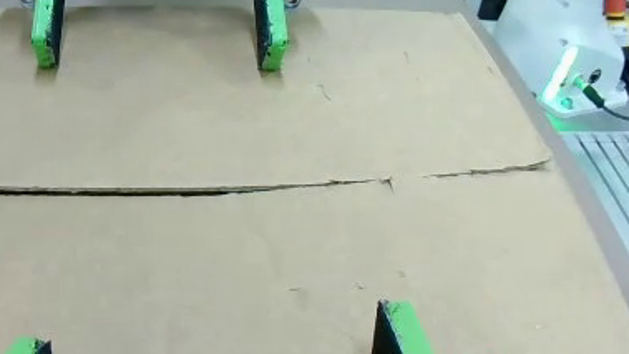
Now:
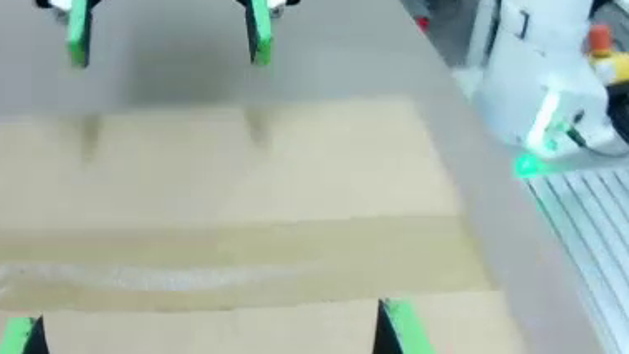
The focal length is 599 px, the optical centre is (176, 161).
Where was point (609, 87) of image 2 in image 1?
[625, 49]
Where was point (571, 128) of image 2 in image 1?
[588, 87]
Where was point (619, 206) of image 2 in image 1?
out of view
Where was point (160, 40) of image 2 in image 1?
out of view
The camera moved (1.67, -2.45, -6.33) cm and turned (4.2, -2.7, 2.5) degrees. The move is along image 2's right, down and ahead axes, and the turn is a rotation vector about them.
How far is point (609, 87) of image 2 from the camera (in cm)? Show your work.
Match in image 1: (625, 49)
Lens distortion: too large to triangulate
Depth by eye ≈ 70.8 cm
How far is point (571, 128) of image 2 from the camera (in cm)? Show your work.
Match in image 1: (588, 87)
Lens distortion: too large to triangulate
Depth by eye ≈ 63.8 cm
